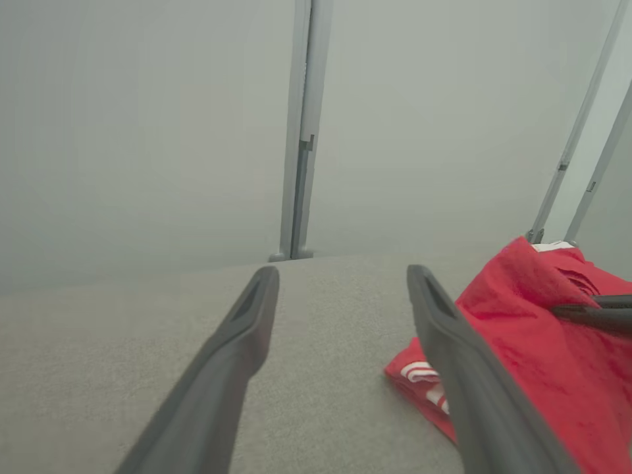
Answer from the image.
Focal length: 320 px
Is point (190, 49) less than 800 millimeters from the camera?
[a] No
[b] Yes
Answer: b
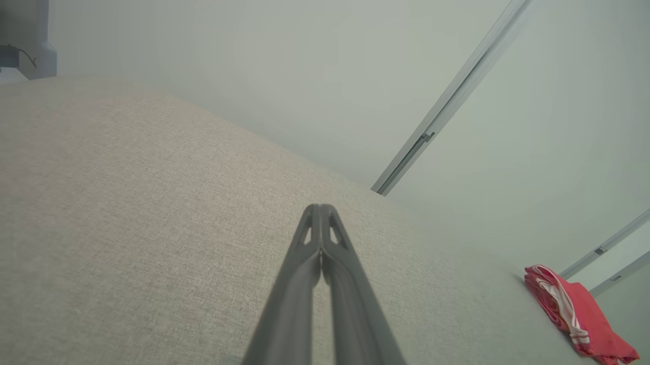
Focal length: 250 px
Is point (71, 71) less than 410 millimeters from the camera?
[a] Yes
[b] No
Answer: b
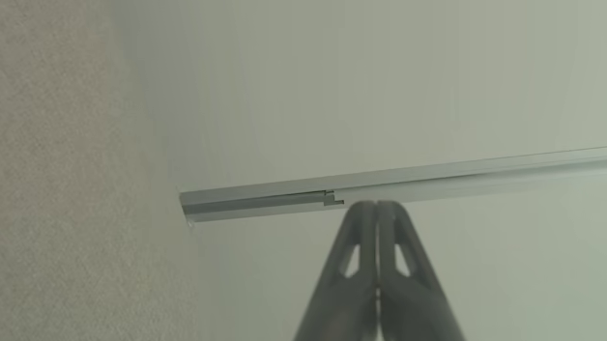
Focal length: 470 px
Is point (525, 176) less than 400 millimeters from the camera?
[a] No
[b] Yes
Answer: a
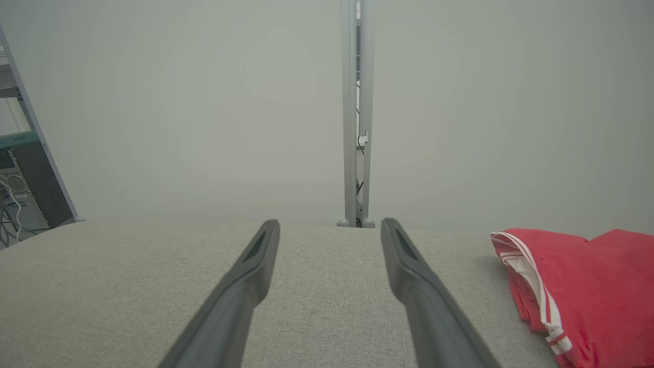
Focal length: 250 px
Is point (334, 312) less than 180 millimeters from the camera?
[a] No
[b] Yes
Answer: a
